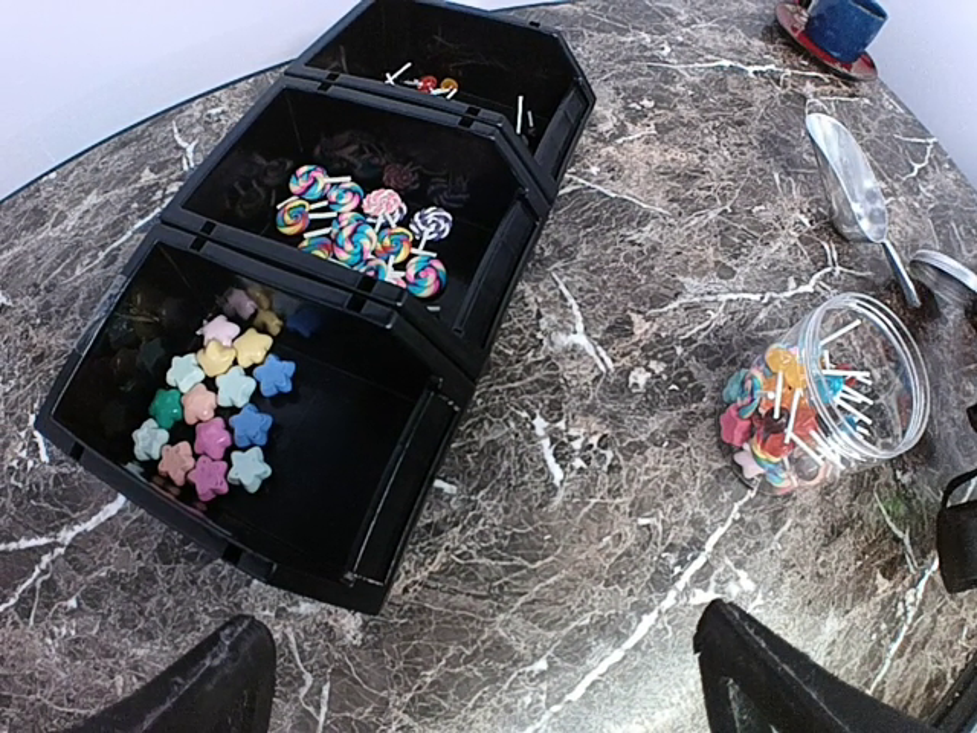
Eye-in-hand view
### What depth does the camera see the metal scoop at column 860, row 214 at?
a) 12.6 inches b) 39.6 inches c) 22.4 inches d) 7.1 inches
a

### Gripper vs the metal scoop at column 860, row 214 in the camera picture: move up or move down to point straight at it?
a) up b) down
a

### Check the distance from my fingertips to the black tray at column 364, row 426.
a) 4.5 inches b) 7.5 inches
b

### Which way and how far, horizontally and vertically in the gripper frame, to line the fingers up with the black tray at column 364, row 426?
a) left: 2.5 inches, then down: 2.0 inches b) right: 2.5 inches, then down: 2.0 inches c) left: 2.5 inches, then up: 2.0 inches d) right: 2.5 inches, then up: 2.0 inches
a

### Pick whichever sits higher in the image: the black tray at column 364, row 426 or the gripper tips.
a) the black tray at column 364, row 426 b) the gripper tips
a

